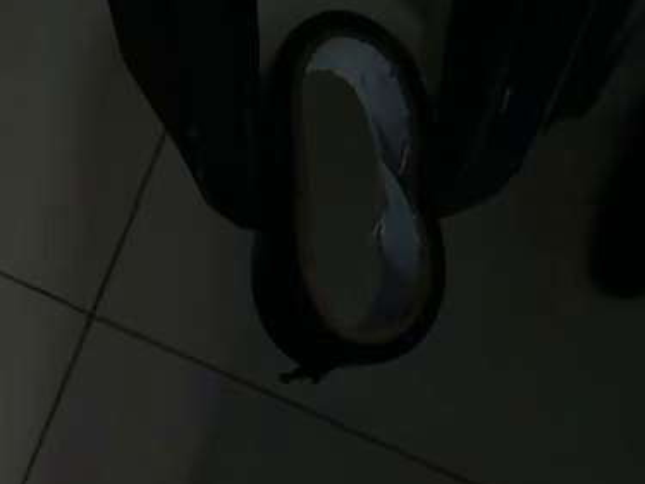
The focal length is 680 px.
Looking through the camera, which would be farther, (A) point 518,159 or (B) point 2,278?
(B) point 2,278

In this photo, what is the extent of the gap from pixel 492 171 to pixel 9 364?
0.688 meters

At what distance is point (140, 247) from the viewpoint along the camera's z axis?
2.231ft

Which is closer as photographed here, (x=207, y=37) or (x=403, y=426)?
(x=207, y=37)

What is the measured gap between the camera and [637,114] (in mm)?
672

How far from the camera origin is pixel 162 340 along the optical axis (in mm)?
677

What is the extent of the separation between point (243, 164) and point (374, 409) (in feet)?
2.025

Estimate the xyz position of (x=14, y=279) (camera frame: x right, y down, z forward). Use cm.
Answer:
(-31.2, 3.8, 67.7)

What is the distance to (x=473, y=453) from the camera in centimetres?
67.3

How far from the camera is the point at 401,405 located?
0.674 m

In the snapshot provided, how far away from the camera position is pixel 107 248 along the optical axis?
67.7cm

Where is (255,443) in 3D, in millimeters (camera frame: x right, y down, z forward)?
(-68, 204, 675)

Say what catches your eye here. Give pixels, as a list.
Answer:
- dark-rimmed oval fob [350, 228]

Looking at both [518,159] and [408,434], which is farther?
[408,434]

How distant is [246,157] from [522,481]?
0.671m

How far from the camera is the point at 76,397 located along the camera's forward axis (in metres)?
0.676

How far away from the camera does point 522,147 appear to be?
0.290 feet

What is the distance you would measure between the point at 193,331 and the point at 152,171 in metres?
0.164
